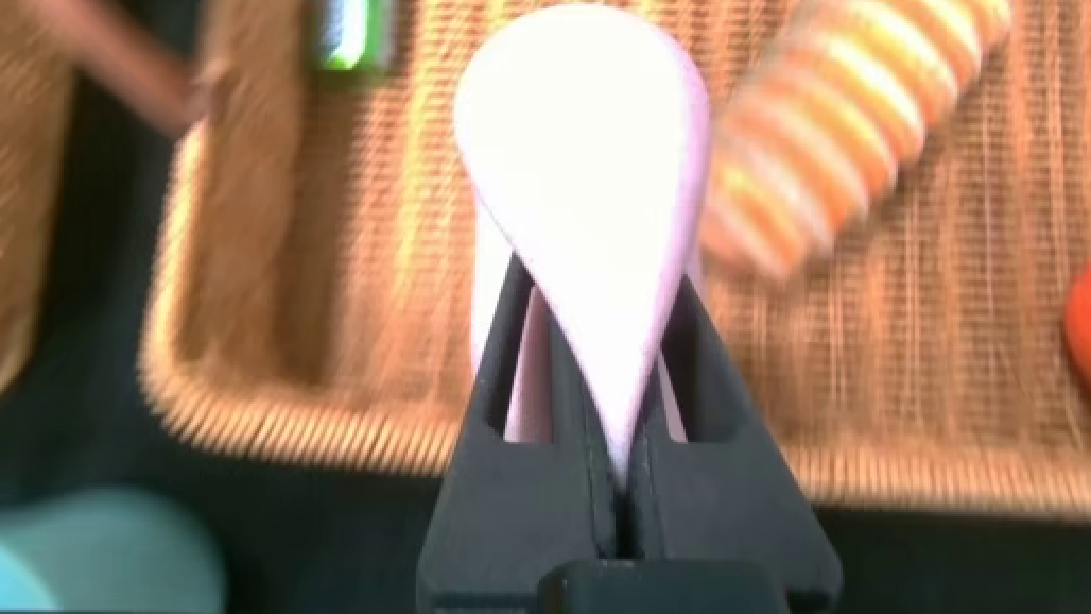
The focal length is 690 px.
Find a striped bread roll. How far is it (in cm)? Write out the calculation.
Position in the image: (858, 100)
Edge pixels: (775, 36), (920, 150)
Apparent span = √((920 - 775)² + (150 - 36)²) = 184 px
Real span ≈ 6.4 cm
Distance from the camera = focal length × real span / apparent span = 690 × 6.4 / 184 = 24.0 cm
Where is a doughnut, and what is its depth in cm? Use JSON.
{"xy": [582, 164], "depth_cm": 9.6}
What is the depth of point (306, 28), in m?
0.254
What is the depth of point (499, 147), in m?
0.098
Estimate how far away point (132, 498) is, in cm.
24.1
